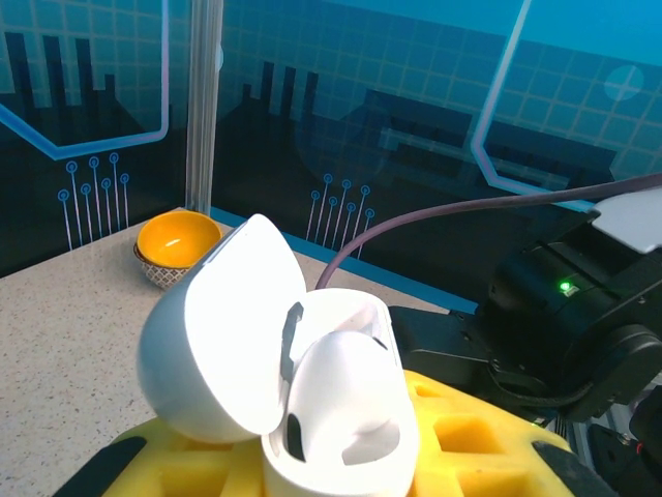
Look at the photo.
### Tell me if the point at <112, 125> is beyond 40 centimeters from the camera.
Yes.

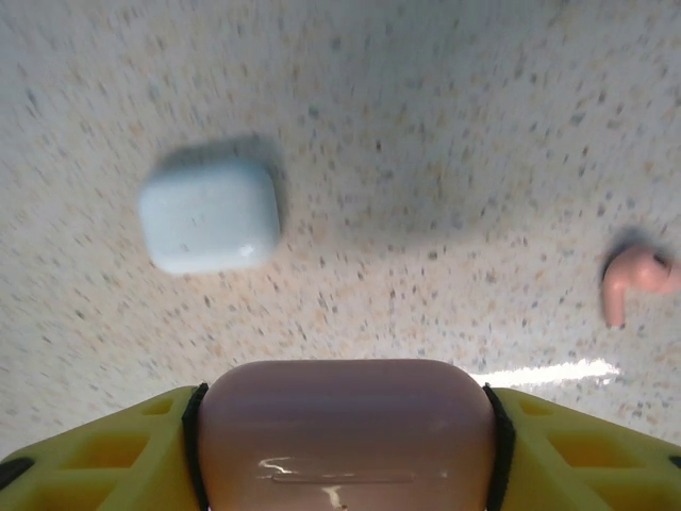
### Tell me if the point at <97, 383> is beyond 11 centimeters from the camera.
Yes.

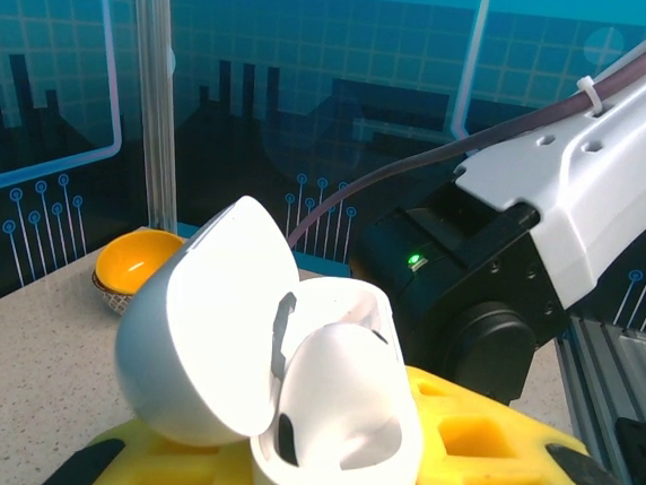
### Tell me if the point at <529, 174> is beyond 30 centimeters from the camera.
No.

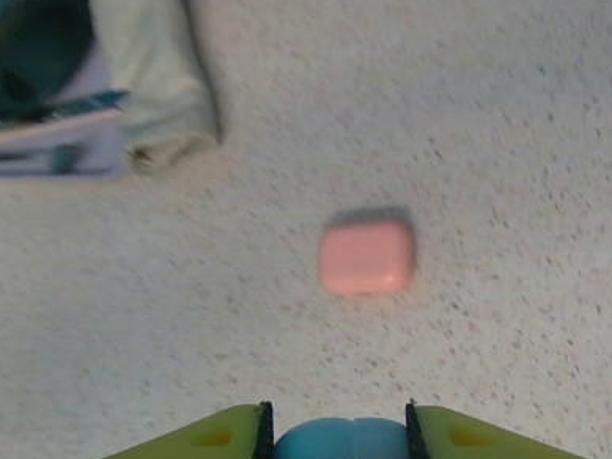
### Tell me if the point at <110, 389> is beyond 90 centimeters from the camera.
No.

